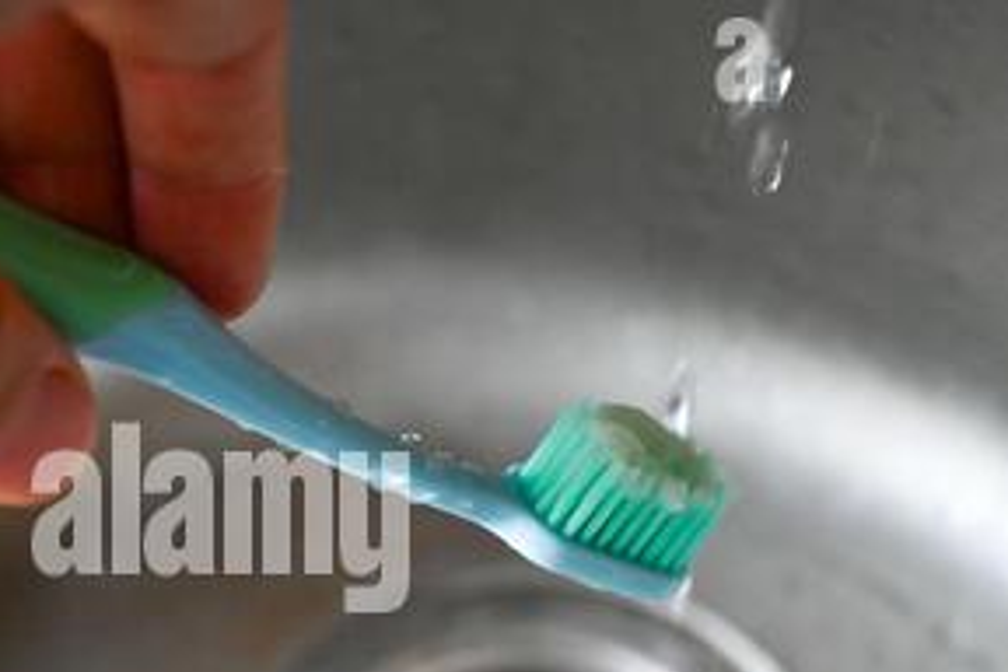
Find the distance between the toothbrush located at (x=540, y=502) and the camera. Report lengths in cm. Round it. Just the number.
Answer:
46
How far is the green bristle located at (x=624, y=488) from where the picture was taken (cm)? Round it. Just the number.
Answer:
45
